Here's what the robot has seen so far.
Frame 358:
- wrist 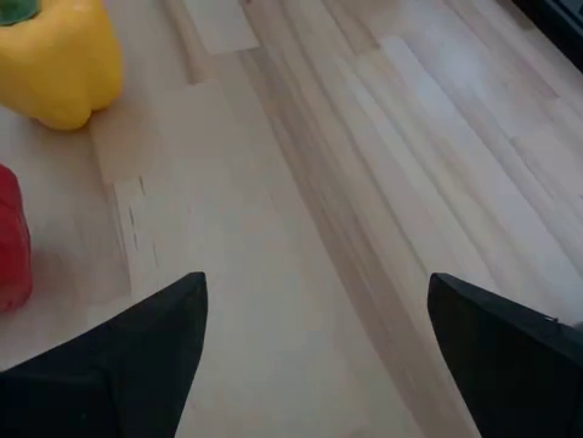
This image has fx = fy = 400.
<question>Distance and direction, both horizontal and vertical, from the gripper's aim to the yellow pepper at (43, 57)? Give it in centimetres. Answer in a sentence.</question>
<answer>Shift it 13.4 centimetres to the left and 6.3 centimetres up.</answer>
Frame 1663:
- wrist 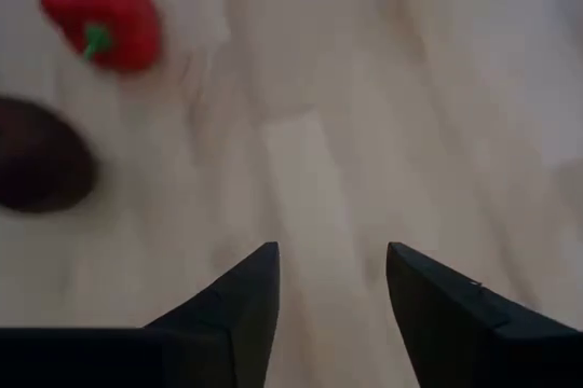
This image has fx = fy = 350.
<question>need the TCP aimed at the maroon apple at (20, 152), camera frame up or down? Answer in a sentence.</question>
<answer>Camera frame says up.</answer>
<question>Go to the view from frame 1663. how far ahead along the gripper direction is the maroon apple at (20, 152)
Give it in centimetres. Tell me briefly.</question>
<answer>Something like 7.7 centimetres.</answer>
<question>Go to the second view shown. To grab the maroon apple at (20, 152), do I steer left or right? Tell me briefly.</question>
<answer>Left for the maroon apple at (20, 152).</answer>
